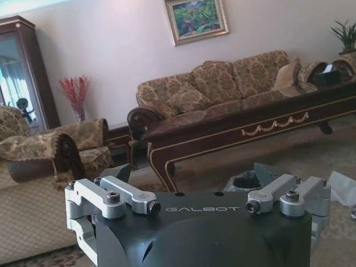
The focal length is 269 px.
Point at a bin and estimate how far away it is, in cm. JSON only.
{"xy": [246, 181], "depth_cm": 130.2}
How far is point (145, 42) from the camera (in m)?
3.717
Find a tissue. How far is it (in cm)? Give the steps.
Position in the image: (344, 187)
Opposite edges: (341, 204), (352, 179)
Size in pixels = sqrt((352 - 341)^2 + (204 - 179)^2) = 27 px
Real size: about 13.1 cm
Depth = focal length * real size / size in pixels = 269 * 13.1 / 27 = 130.5 cm
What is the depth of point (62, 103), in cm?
366.2
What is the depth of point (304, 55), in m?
3.852
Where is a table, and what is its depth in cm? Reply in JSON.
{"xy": [267, 120], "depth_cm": 172.5}
